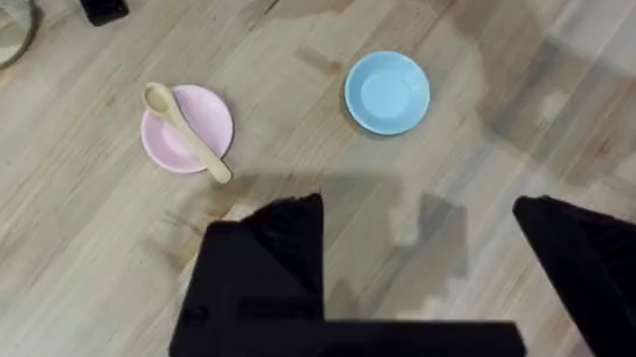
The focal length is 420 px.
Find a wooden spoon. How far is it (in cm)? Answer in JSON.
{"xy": [186, 132], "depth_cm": 37.0}
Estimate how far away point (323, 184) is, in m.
0.386
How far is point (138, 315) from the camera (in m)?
0.362
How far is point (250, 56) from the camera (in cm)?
39.5
